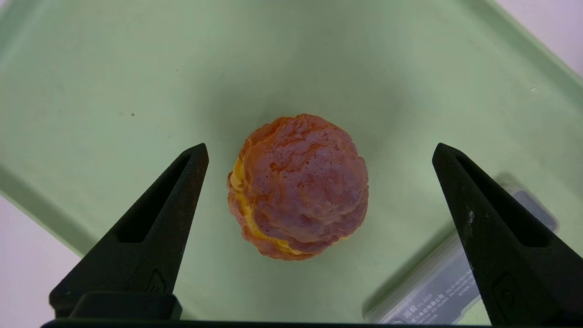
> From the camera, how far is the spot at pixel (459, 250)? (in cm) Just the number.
17.1
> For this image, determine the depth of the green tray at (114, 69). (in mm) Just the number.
181
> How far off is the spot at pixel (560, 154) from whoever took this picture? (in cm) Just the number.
17.8
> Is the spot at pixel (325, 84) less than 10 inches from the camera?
Yes
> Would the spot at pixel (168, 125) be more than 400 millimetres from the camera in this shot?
No
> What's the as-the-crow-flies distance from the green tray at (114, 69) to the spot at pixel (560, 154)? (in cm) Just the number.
27.8
